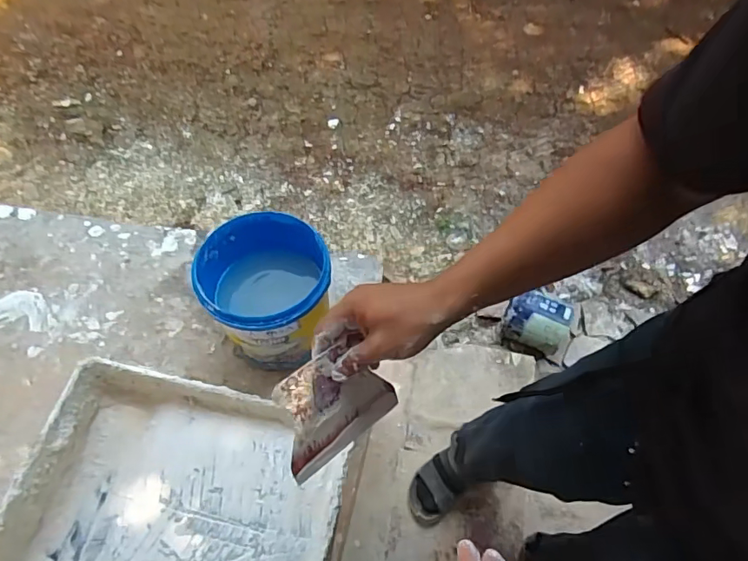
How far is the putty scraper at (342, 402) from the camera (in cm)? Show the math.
Edges: (291, 471), (395, 389)
Actual size ~ 11.6 cm
Apparent size = sqrt((395 - 291)**2 + (471 - 389)**2) = 132 px
Focal length ~ 490 px
Distance = focal length * actual size / apparent size = 490 * 11.6 / 132 = 43.1 cm
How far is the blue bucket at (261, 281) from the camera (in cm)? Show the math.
Edges: (263, 211), (263, 369)
Actual size ~ 21.2 cm
Apparent size = 369 - 211 = 158 px
Distance = focal length * actual size / apparent size = 490 * 21.2 / 158 = 65.7 cm
